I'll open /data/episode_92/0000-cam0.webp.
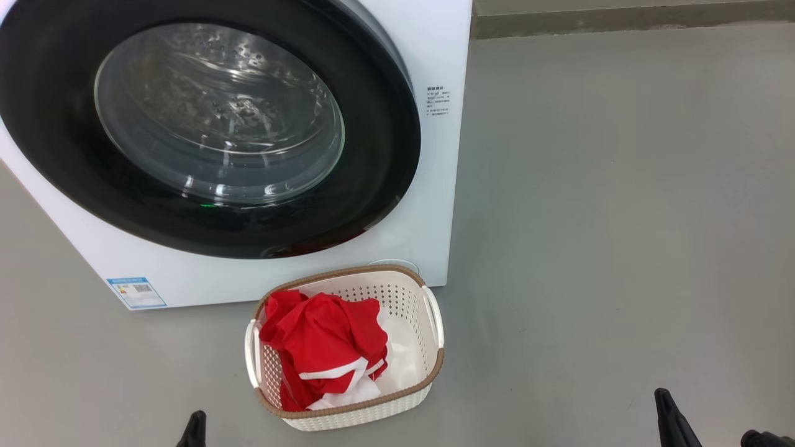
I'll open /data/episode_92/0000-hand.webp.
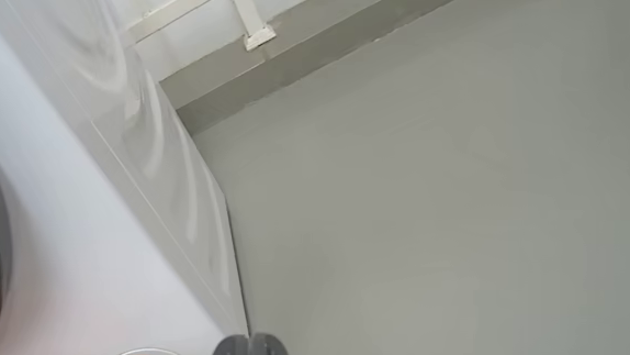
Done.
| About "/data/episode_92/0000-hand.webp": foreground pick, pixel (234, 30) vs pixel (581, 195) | Pixel (581, 195) |
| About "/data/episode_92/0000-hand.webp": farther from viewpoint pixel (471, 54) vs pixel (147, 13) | Pixel (147, 13) |
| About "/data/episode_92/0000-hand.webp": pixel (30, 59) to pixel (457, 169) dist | 640 mm |
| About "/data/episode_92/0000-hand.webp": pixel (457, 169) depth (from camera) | 895 mm |
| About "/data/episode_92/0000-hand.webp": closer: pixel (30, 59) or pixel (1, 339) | Pixel (30, 59) |
